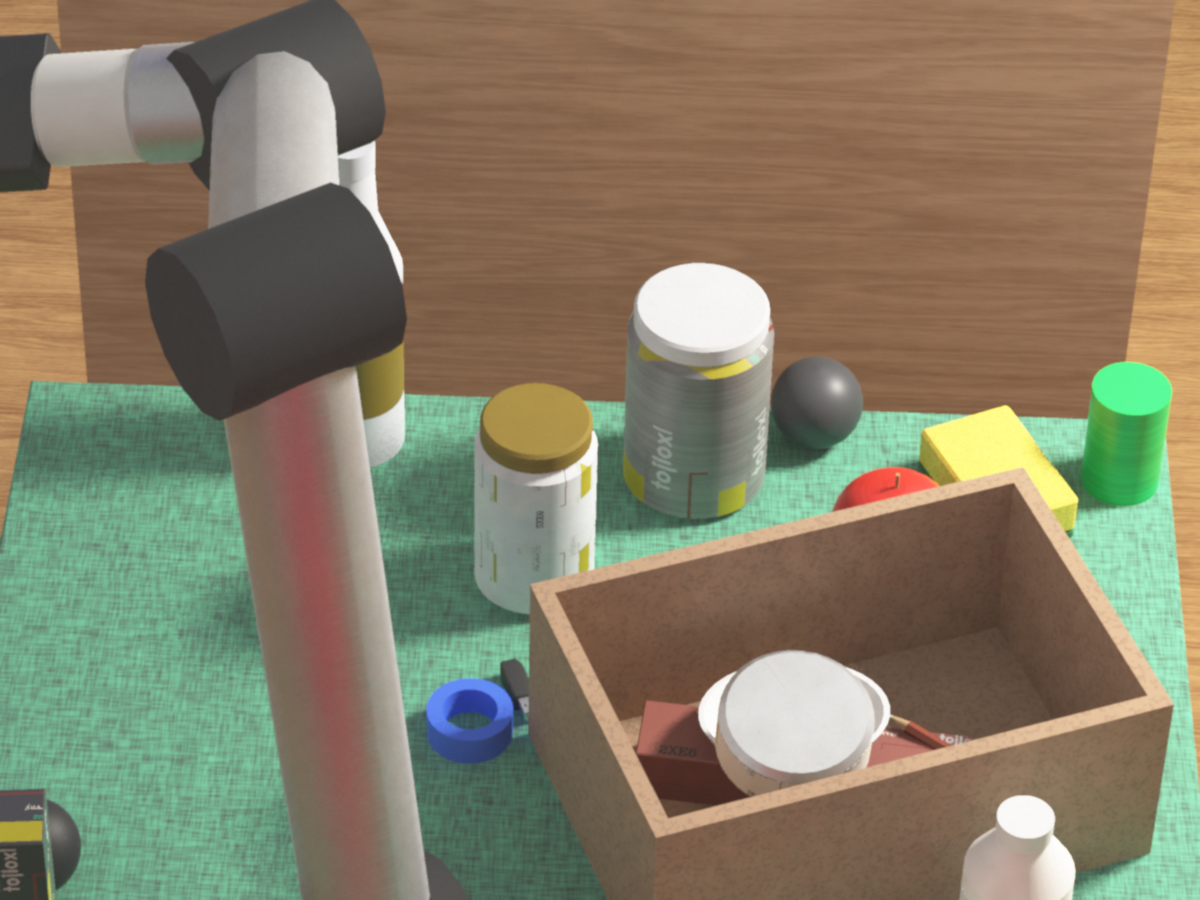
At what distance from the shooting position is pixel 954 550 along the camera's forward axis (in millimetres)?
2504

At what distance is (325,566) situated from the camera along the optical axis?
2.001 m

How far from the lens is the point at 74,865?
7.806ft

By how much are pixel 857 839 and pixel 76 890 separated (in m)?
0.434

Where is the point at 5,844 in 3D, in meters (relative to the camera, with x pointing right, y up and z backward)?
(-0.299, -0.198, -2.182)

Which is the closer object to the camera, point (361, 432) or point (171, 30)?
point (361, 432)

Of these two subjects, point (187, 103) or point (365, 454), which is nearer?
point (365, 454)

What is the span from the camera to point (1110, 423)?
260.5 centimetres

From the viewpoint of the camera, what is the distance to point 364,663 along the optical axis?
2.038m

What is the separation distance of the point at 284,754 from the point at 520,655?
478 mm

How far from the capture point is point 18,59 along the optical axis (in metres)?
2.323

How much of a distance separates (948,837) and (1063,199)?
690 millimetres

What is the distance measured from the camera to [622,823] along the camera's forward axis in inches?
92.01

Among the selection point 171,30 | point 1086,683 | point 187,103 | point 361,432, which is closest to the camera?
point 361,432

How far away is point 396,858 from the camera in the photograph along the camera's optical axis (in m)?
2.103

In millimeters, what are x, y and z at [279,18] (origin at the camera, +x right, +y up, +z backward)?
(-168, 227, -2283)

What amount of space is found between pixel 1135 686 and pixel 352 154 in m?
0.547
